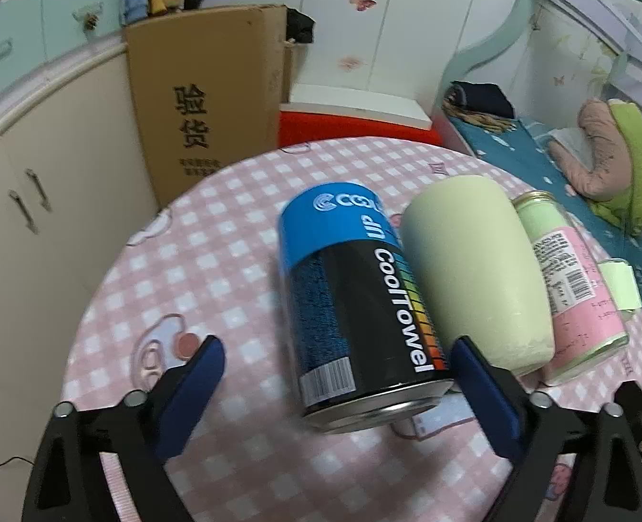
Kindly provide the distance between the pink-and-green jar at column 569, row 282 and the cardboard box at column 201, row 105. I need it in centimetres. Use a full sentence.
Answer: The segment joining the pink-and-green jar at column 569, row 282 and the cardboard box at column 201, row 105 has a length of 92.1 cm.
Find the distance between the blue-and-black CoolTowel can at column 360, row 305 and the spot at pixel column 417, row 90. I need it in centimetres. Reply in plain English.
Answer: Straight-line distance, the blue-and-black CoolTowel can at column 360, row 305 to the spot at pixel column 417, row 90: 160.2 cm.
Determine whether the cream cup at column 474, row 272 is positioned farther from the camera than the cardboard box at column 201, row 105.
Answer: no
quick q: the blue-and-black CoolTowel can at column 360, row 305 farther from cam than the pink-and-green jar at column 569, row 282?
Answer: no
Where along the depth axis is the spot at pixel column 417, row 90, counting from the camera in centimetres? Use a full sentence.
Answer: The range from the camera to the spot at pixel column 417, row 90 is 132.1 cm.
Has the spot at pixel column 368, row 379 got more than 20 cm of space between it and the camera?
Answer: no
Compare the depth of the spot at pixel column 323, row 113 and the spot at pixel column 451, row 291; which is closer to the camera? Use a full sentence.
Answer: Between the spot at pixel column 323, row 113 and the spot at pixel column 451, row 291, the lens is nearest to the spot at pixel column 451, row 291.
